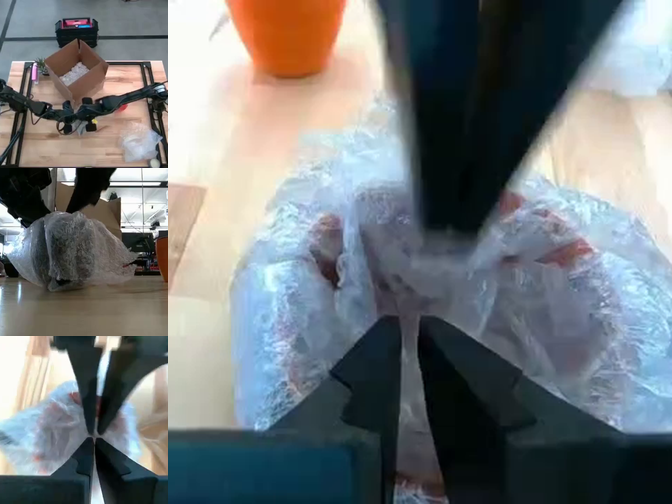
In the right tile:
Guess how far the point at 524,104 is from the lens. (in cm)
Depth: 9.3 centimeters.
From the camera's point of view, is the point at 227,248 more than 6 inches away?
yes
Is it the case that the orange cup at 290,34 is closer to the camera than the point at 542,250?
no
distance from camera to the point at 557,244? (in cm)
I'd say 12.8 centimeters.
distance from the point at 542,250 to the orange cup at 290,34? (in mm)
They're about 238 millimeters apart.
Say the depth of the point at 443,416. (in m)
Looks like 0.085 meters.
